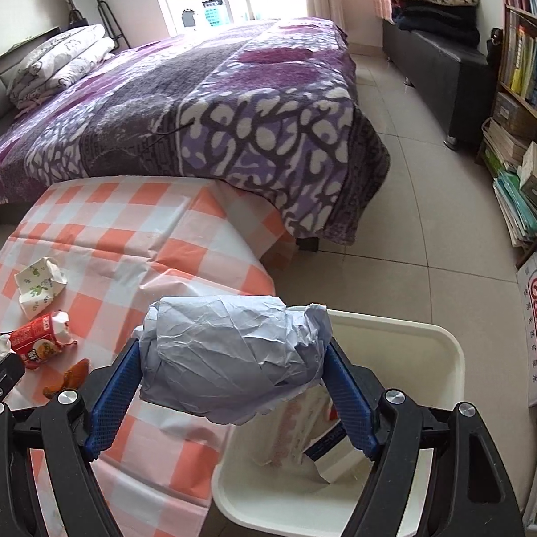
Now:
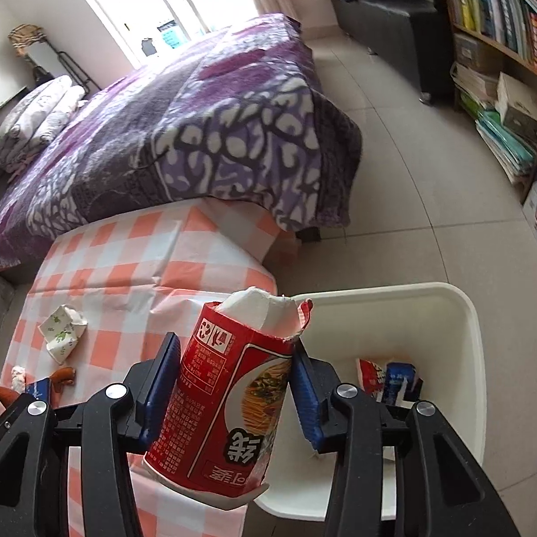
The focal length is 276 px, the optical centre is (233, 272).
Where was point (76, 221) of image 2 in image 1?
[77, 172]
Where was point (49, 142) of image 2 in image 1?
[66, 86]
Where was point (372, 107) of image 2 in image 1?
[396, 135]
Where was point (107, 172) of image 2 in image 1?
[123, 129]
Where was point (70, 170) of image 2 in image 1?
[83, 118]
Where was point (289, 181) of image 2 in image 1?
[310, 187]
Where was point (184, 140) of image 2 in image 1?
[213, 117]
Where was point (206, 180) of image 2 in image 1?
[225, 164]
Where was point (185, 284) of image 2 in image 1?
[181, 266]
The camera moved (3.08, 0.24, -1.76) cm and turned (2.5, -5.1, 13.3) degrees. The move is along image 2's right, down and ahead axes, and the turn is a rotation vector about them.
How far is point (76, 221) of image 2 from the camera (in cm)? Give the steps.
In image 1: (77, 172)
Lens distortion: too large to triangulate
Depth by eye ≈ 59.8 cm
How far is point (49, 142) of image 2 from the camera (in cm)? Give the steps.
In image 1: (66, 86)
Lens distortion: too large to triangulate
Depth by eye ≈ 126.4 cm
